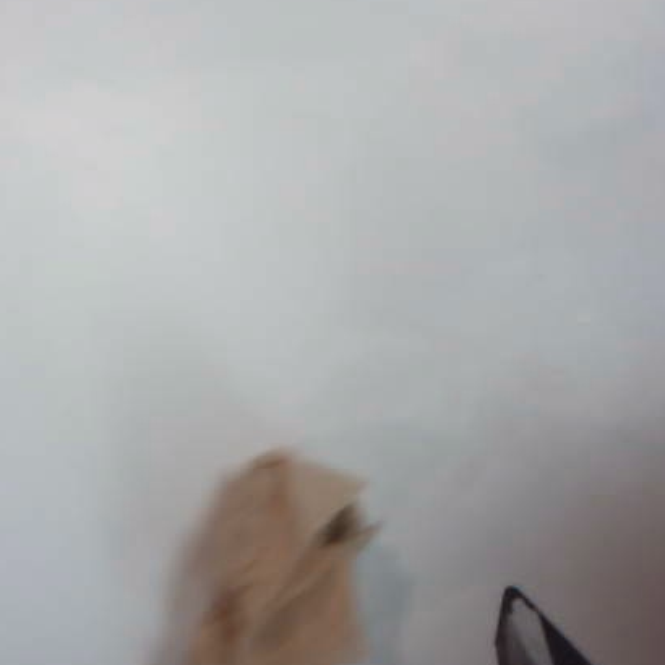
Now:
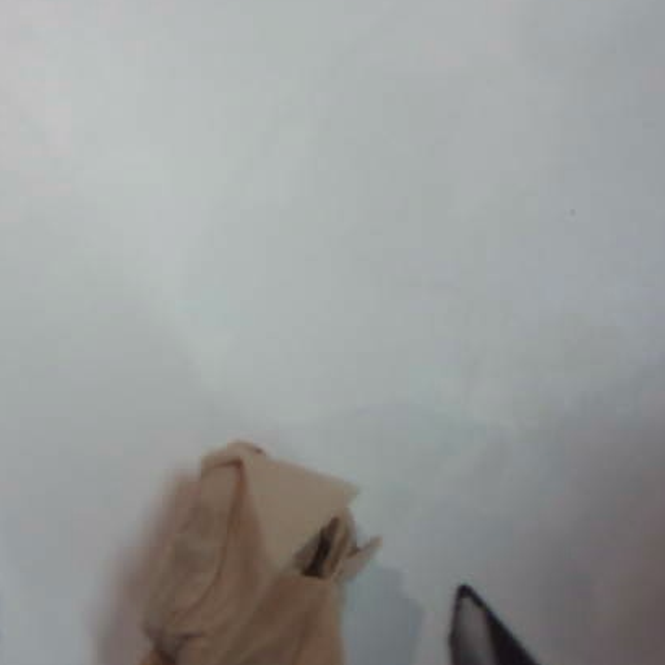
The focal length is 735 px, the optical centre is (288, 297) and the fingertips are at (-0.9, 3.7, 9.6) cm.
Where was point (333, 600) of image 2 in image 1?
[347, 563]
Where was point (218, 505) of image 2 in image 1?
[261, 494]
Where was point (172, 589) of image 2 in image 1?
[229, 555]
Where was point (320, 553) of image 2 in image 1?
[337, 529]
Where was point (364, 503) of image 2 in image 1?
[371, 494]
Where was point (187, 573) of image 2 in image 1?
[240, 543]
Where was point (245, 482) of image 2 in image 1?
[284, 476]
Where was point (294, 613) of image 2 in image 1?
[319, 572]
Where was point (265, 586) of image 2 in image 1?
[299, 551]
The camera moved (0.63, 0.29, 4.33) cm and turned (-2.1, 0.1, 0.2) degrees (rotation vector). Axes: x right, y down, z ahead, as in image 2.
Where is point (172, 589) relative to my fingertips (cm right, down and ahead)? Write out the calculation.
Match in image 1: (229, 555)
Lens distortion: small
Without the rotation = (229, 555) rotated by (2.1, -0.1, -0.2) degrees = (229, 525)
Parallax in y = 525 - 589 = -64 px
Pixels from centre = 525 - 297 = 228 px
Depth = (focal length * move down - pixels from centre * move ahead) / parallax = (735 * 0.29 - 228 * 4.33) / (-64) = (213.15 - 987.24) / (-64) = -774.09 / (-64) = 12.1 cm
Right of the camera = (x - centre x) * depth / focal length = (172 - 288) * 12.1 / 735 = -1.9 cm
Down from the camera = (y - centre y) * depth / focal length = (589 - 297) * 12.1 / 735 = 4.8 cm
From the fingertips = (right, down, depth) - fingertips = (-1.9, 4.8, 12.1) - (-0.9, 3.7, 9.6) = (-1.0, 1.1, 2.5) cm
Between the fingers? no
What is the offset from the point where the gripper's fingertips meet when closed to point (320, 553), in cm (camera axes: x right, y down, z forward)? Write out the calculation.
Match in image 1: (337, 529)
Lens distortion: small
Without the rotation = (337, 529) rotated by (2.1, -0.1, -0.2) degrees = (336, 500)
Parallax in y = 500 - 553 = -53 px
Pixels from centre = 500 - 297 = 203 px
Depth = (focal length * move down - pixels from centre * move ahead) / parallax = (735 * 0.29 - 203 * 4.33) / (-53) = (213.15 - 878.99) / (-53) = -665.84 / (-53) = 12.6 cm
Right of the camera = (x - centre x) * depth / focal length = (320 - 288) * 12.6 / 735 = 0.5 cm
Down from the camera = (y - centre y) * depth / focal length = (553 - 297) * 12.6 / 735 = 4.4 cm
From the fingertips = (right, down, depth) - fingertips = (0.5, 4.4, 12.6) - (-0.9, 3.7, 9.6) = (1.4, 0.7, 3.0) cm
Between the fingers? no
